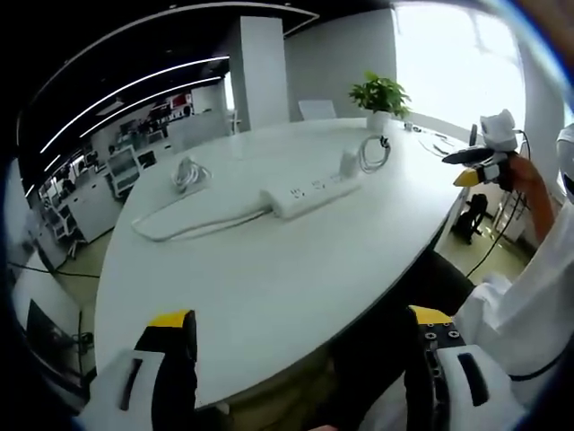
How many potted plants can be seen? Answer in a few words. One potted plant.
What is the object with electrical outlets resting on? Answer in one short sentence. It is resting on the white table.
Estimate how far from the lens the potted plant near (380, 95) is. (in centimetres) A rough figure will do. The potted plant near (380, 95) sits about 77 centimeters away.
What is the depth value of the white desk near (269, 269) in centimetres? A rough figure will do. 23 centimeters or so.
How much distance separates the camera from the white charger near (348, 164) in centimetres? A rough figure will do. It's 35 centimeters away.
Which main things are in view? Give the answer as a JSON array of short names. ["white table", "white power strip", "white cables", "potted plant", "gripper fingers with yellow tips", "person's arm", "ceiling lights", "window"]
